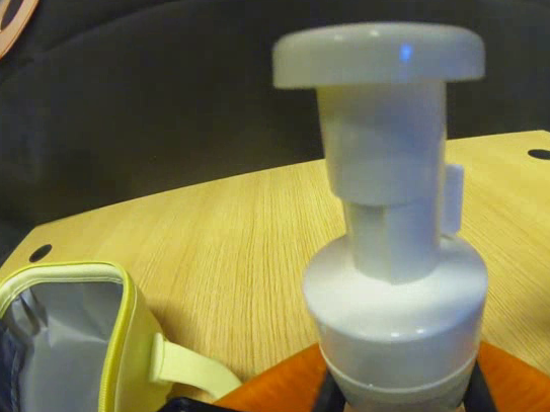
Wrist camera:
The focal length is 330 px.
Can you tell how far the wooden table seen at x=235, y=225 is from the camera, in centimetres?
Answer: 37.2 cm
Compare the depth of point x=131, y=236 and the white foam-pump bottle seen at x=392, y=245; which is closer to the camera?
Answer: the white foam-pump bottle seen at x=392, y=245
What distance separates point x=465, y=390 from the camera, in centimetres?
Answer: 8.3 cm
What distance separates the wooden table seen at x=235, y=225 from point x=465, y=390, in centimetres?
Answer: 31.2 cm
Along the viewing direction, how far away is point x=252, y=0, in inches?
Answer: 15.0 in
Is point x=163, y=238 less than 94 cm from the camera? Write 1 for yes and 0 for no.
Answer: 1
